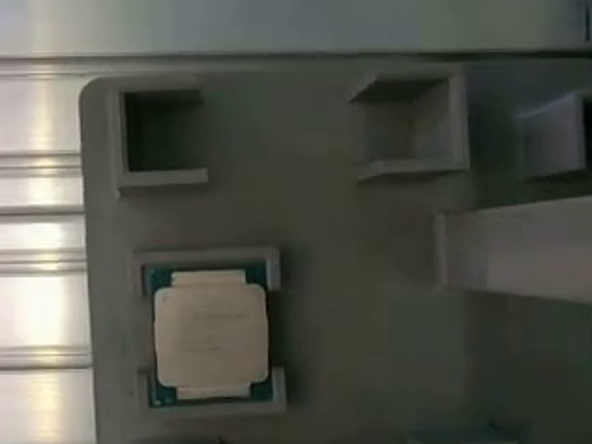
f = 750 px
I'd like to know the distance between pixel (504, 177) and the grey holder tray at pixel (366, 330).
about 8.4cm
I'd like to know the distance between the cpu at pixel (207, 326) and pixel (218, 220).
about 4.4cm
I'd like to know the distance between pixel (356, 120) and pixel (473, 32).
about 6.3cm
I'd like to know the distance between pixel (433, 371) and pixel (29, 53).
about 20.9cm
